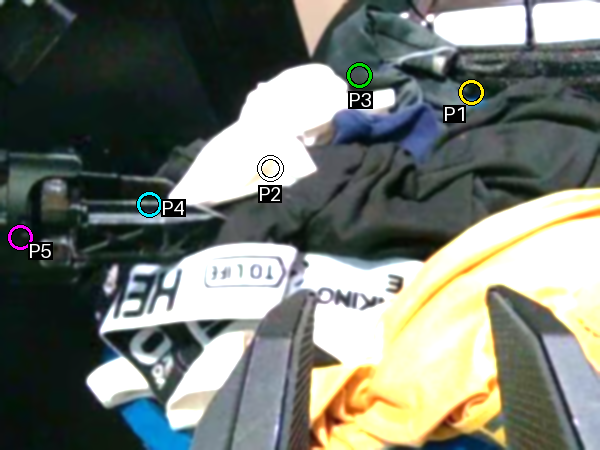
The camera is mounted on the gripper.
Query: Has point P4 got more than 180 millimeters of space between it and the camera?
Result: yes
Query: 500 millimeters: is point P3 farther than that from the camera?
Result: no
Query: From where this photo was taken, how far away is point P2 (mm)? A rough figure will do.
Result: 296 millimeters
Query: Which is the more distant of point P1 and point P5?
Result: point P1
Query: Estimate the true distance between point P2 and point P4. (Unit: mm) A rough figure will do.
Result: 70 millimeters
